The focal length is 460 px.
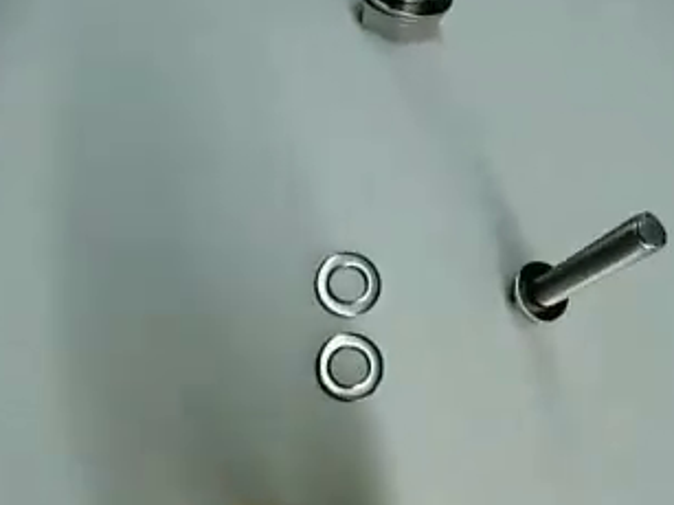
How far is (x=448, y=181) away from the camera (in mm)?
156

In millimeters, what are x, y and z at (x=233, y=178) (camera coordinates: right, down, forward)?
(-33, -25, 149)

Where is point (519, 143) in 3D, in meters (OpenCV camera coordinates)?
(0.069, -0.044, 0.166)

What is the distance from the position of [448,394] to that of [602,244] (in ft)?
0.206

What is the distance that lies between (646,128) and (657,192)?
0.119 feet

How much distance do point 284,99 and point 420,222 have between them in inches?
2.59

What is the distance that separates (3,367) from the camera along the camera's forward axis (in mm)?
121

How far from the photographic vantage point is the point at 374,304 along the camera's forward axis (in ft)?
0.454

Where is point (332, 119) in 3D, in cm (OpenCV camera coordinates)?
(-0.1, -4.8, 16.1)

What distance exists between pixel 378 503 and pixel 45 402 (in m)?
0.108

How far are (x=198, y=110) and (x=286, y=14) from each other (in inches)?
2.44

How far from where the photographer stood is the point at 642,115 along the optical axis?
7.25 inches

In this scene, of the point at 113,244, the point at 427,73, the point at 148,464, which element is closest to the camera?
the point at 148,464

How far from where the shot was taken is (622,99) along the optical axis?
0.185 meters

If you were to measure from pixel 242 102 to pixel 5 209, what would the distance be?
0.096 metres

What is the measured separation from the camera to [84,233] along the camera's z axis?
5.48 inches

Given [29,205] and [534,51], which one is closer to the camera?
[29,205]

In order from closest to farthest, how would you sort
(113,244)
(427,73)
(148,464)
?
(148,464)
(113,244)
(427,73)

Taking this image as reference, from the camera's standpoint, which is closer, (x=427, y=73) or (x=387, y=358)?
(x=387, y=358)

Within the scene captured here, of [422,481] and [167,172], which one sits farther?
[167,172]

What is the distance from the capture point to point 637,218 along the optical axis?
9.0 cm

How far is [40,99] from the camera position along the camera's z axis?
15.9cm

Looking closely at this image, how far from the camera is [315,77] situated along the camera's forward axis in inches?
6.58
